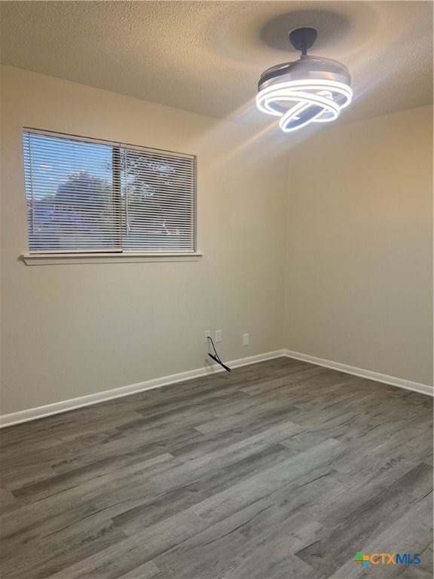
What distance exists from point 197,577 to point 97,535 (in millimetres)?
516

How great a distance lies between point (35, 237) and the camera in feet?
9.59

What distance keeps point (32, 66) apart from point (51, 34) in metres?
0.56

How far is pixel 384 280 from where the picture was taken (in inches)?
148

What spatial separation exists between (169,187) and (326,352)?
2.34 meters

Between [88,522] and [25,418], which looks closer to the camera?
[88,522]

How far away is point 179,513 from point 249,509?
0.35 meters

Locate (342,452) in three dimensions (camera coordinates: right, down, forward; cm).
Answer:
(79, 103, 257)

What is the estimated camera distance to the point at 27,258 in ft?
9.40

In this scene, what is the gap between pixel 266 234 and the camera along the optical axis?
438cm

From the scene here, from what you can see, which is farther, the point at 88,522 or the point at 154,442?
the point at 154,442

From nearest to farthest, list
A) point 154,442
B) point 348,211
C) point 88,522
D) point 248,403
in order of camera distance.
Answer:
point 88,522 → point 154,442 → point 248,403 → point 348,211

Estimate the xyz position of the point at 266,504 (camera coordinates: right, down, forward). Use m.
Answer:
(0.25, 1.09, 2.06)

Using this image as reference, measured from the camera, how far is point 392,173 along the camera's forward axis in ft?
12.0

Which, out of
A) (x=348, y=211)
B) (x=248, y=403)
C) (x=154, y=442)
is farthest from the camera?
(x=348, y=211)

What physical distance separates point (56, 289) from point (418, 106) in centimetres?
328

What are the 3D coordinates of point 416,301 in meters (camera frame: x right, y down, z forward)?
(1.74, 0.10, 3.57)

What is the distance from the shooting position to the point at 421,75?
276 centimetres

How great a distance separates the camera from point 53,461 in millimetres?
2457

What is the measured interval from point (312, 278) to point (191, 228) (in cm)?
147

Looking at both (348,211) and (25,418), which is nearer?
(25,418)

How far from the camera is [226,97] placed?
324 cm

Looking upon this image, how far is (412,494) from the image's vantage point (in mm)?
2150
